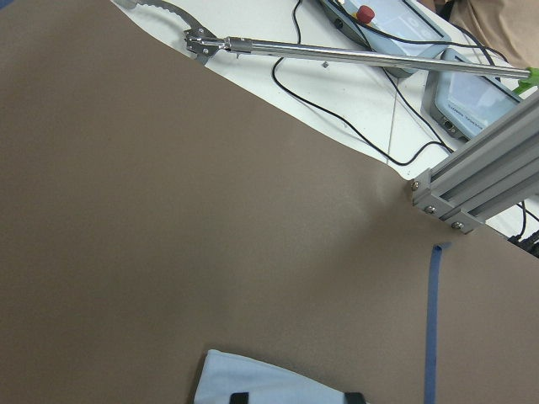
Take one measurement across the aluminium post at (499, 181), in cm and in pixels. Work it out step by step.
True size ≈ 6.6 cm
Edges: (471, 141), (516, 204)
Size in pixels = √((516 - 471)² + (204 - 141)²) = 77 px
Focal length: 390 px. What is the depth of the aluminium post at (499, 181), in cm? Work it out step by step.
Depth = focal length × true size / size in pixels = 390 × 6.6 / 77 = 33.4 cm
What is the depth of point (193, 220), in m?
0.263
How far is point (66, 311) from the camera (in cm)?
20.6
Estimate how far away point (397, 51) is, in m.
0.669
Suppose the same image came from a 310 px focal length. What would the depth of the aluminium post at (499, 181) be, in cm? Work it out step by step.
Depth = focal length × true size / size in pixels = 310 × 6.6 / 77 = 26.6 cm
